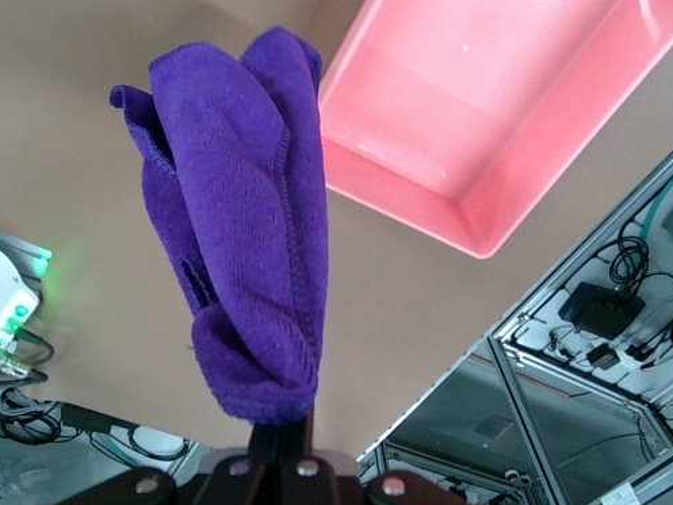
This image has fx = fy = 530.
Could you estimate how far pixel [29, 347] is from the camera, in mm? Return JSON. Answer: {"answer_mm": 735}
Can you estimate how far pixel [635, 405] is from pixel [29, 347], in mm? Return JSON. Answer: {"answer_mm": 2038}
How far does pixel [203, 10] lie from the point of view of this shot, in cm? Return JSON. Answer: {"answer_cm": 49.8}
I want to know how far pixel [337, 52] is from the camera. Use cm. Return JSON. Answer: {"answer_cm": 52.5}
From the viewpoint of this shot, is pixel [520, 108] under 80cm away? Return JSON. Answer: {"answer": true}
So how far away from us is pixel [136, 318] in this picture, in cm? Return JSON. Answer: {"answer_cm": 72.1}
